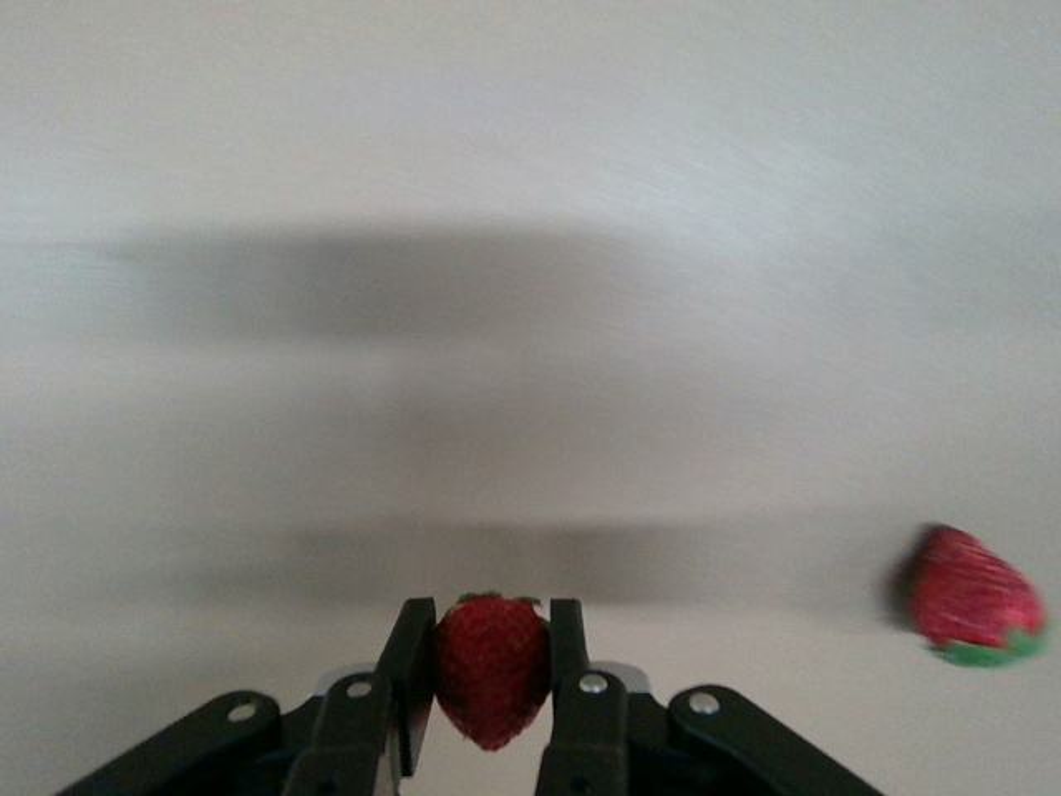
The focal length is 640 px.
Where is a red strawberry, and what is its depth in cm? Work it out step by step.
Location: (491, 639)
Opposite edges: (492, 594), (492, 750)
Apparent size = 750 − 594 = 156 px
Physical size ≈ 3.3 cm
Distance from the camera = focal length × physical size / apparent size = 640 × 3.3 / 156 = 13.5 cm
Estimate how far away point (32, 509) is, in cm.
20.1
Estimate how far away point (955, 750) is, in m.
0.210
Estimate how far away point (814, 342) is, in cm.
18.0
